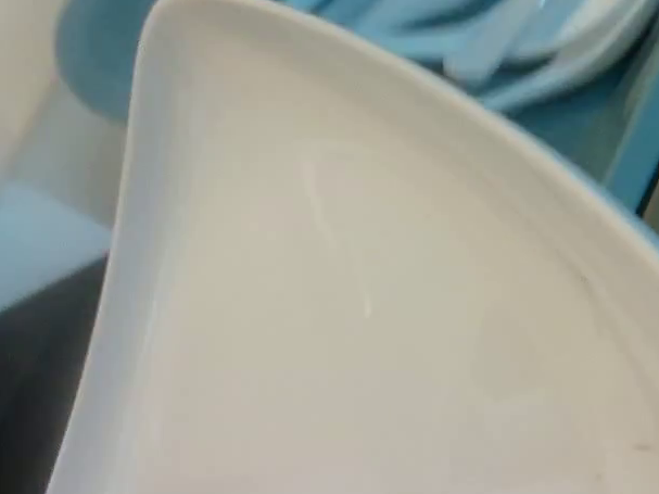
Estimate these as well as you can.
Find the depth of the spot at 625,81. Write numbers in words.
Eighteen inches.
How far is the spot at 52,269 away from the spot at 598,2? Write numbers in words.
Eleven inches.
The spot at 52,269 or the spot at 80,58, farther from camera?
The spot at 52,269.
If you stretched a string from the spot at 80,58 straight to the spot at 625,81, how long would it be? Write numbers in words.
Nine inches.
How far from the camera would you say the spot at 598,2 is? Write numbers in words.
Seventeen inches.
